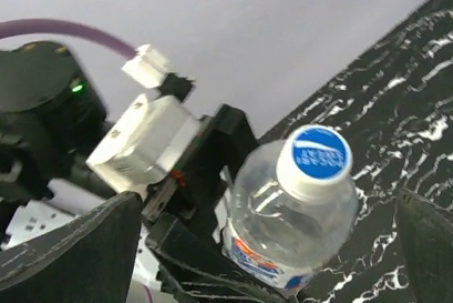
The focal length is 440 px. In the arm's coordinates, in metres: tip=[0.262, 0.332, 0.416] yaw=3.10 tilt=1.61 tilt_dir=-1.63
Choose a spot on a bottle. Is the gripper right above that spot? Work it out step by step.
Bottle: pixel (295, 198)
Going straight down, the gripper lands: below the image
Gap right in the image ≈ -0.012 m
Gap up in the image ≈ 0.032 m
Image right, in the arm's axes = (cos(yaw), sin(yaw)) = (cos(3.10), sin(3.10)) = (-0.999, 0.042)
Image up, in the arm's axes = (-sin(yaw), cos(yaw)) = (-0.042, -0.999)
Move = gap right * image right + gap up * image up = -0.012 * (-0.999, 0.042) + 0.032 * (-0.042, -0.999) = (0.011, -0.032) m
New position = tip + move = (0.262, 0.332) + (0.011, -0.032) = (0.273, 0.300) m
Distance to move = sqrt(0.011^2 + (-0.032)^2) = 0.034 m
Lined up (within 0.02 m)? 0.034 >= 0.02, so no
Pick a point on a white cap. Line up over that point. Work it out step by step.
White cap: pixel (313, 162)
Going straight down, the gripper lands: below the image
Gap right in the image ≈ 0.006 m
Gap up in the image ≈ 0.034 m
Image right, in the arm's axes = (cos(yaw), sin(yaw)) = (cos(3.10), sin(3.10)) = (-0.999, 0.042)
Image up, in the arm's axes = (-sin(yaw), cos(yaw)) = (-0.042, -0.999)
Move = gap right * image right + gap up * image up = 0.006 * (-0.999, 0.042) + 0.034 * (-0.042, -0.999) = (-0.007, -0.034) m
New position = tip + move = (0.262, 0.332) + (-0.007, -0.034) = (0.255, 0.298) m
Distance to move = sqrt((-0.007)^2 + (-0.034)^2) = 0.035 m
Lined up to begin with (within 0.02 m)? 0.035 >= 0.02, so no
